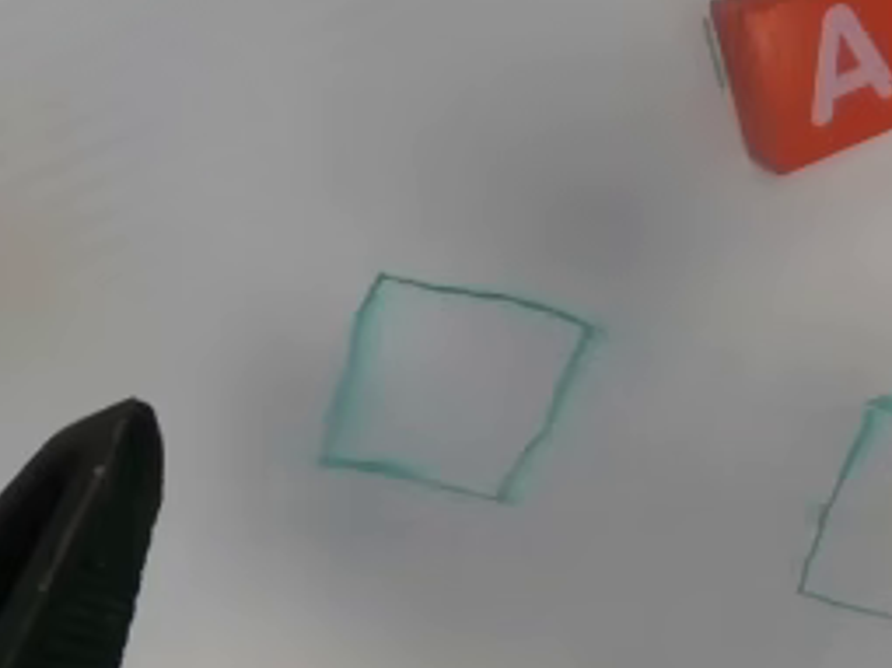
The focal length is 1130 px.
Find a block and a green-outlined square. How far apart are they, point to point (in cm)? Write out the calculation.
Block: at (820, 26), depth ≈ 18.2 cm
Green-outlined square: at (344, 452), depth ≈ 21.9 cm
Gap across the image ≈ 10.6 cm
Depth gap = 21.9 - 18.2 = 3.7 cm
Distance = √(gap across the image² + depth gap²) = √(10.6² + 3.7²) = 11.2 cm
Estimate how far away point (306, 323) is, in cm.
20.6
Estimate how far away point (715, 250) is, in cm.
21.4
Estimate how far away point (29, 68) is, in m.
0.179
